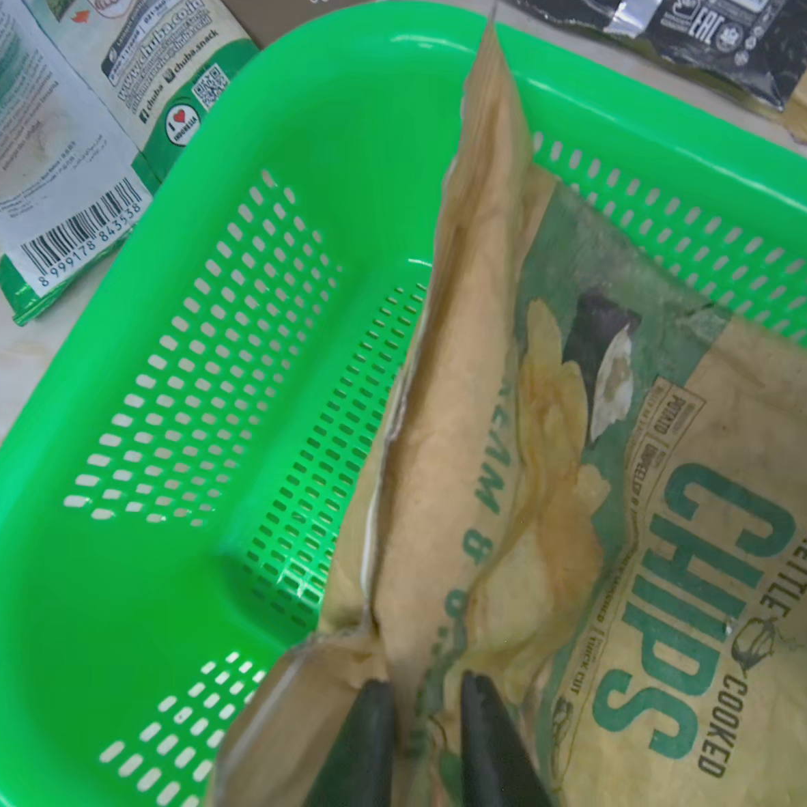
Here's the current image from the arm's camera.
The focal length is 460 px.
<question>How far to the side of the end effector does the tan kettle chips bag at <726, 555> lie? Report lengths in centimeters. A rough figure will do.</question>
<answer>12 cm right</answer>
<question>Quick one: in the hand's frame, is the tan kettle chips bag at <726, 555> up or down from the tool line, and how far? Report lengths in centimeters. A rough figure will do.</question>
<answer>4 cm down</answer>
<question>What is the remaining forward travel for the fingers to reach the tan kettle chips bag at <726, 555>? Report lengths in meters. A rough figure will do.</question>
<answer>about 0.08 m</answer>
